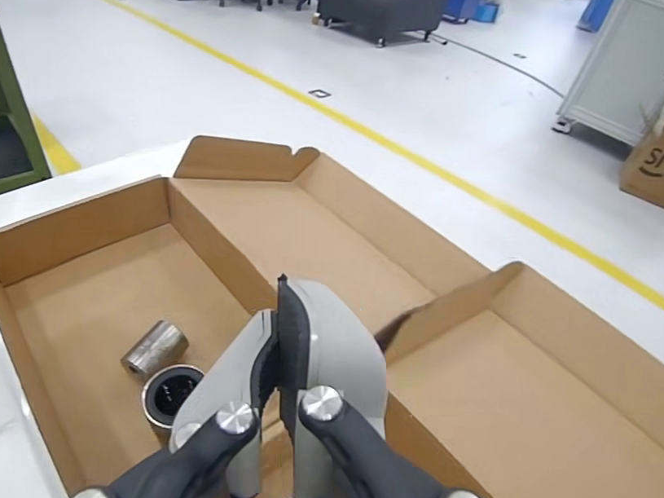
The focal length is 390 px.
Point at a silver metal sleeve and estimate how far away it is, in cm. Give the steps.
Pixel: (154, 346)
Edges: (134, 374), (179, 329)
Size in the image = sqrt((179 - 134)^2 + (374 - 329)^2) = 64 px
True size: about 5.7 cm
Depth = focal length * true size / size in the image = 390 * 5.7 / 64 = 34.7 cm
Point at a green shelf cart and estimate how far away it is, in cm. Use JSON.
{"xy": [10, 81], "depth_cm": 67.8}
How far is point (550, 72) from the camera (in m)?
3.028
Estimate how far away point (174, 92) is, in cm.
216.1
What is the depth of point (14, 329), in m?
0.353
